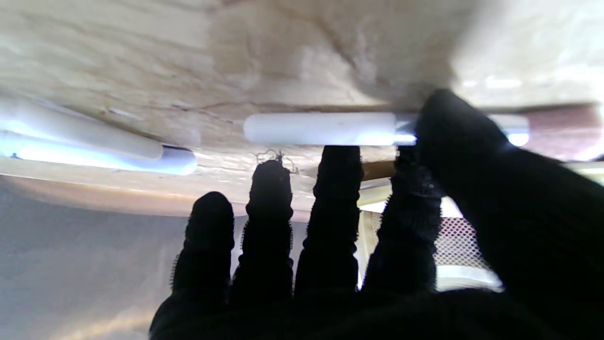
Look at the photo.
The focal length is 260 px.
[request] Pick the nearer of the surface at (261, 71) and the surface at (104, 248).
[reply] surface at (261, 71)
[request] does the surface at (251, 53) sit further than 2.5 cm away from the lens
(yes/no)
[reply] Yes
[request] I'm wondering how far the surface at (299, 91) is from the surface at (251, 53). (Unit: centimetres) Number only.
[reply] 2.1
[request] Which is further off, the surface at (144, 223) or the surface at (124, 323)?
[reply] surface at (144, 223)
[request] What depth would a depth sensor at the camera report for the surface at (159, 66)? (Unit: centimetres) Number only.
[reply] 6.8
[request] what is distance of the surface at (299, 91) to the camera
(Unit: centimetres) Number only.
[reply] 7.8
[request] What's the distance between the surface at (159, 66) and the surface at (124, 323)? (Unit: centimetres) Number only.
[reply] 43.6
